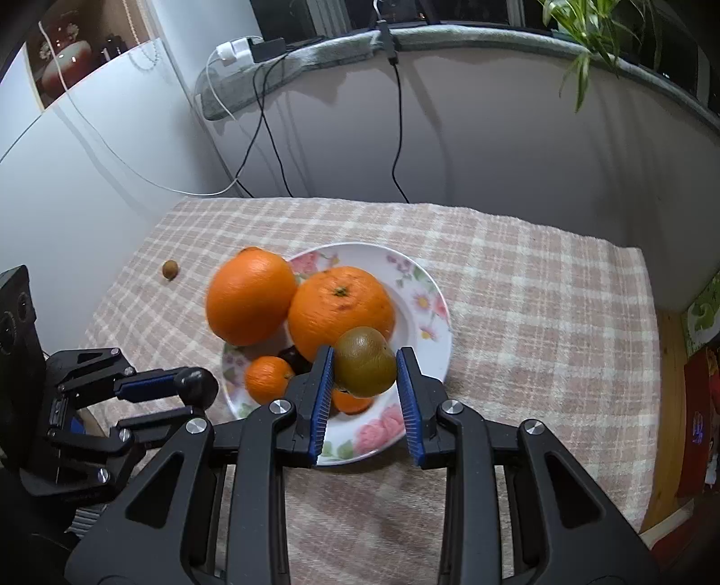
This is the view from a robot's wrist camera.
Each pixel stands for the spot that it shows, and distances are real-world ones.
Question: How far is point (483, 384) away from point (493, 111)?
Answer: Approximately 33.8cm

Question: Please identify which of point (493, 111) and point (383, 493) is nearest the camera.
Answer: Point (383, 493)

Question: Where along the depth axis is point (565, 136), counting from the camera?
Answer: Approximately 26.1cm

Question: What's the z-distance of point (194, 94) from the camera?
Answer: Approximately 43.1cm

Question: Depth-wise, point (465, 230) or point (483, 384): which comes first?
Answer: Point (483, 384)

